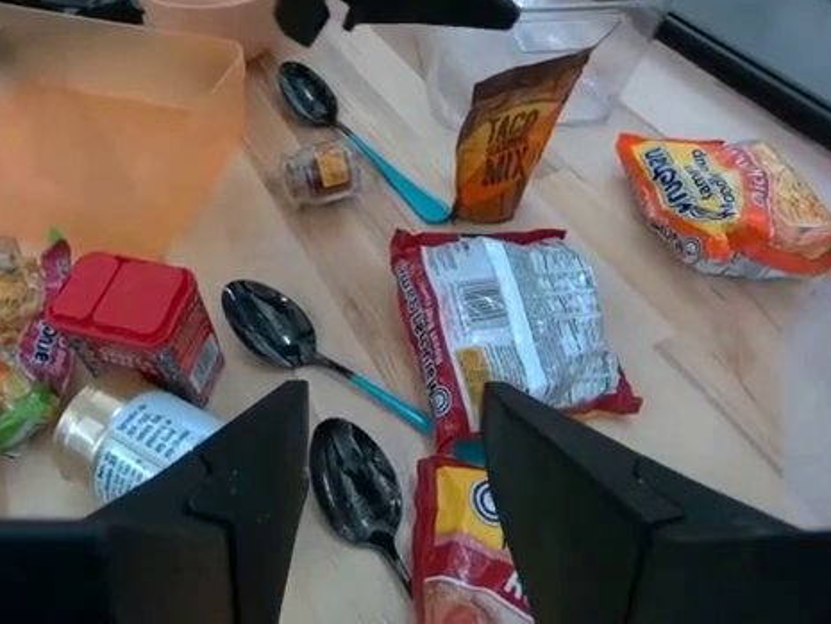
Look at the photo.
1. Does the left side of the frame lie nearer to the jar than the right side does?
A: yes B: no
A
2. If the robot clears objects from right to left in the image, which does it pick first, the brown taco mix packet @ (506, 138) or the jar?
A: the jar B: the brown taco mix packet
B
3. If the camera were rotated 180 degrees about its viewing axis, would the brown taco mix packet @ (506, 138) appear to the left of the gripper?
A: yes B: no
A
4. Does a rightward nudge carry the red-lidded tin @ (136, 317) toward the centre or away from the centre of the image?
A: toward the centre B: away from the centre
A
